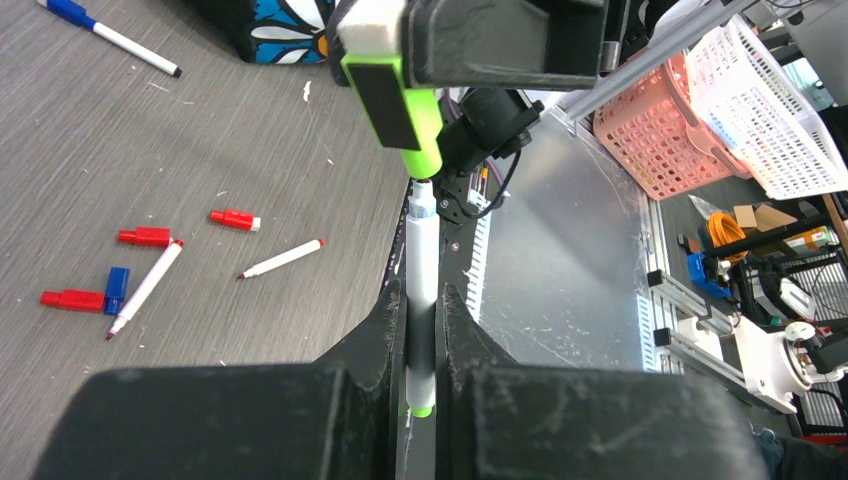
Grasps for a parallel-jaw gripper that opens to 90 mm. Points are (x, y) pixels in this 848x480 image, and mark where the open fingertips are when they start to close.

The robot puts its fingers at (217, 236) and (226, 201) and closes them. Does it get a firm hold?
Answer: Yes

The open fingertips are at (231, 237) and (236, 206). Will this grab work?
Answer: Yes

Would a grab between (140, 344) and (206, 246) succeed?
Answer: No

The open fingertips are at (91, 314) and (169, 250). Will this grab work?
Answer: No

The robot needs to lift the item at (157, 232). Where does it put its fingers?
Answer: [[81, 260], [179, 298]]

